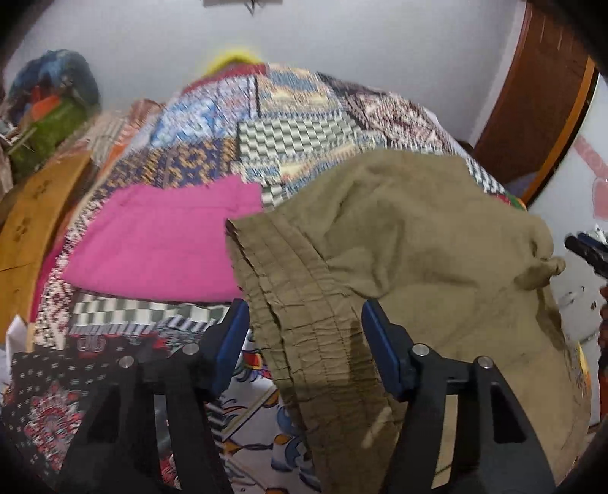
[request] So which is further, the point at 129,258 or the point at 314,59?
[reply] point at 314,59
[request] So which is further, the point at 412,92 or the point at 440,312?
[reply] point at 412,92
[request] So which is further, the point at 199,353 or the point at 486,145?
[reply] point at 486,145
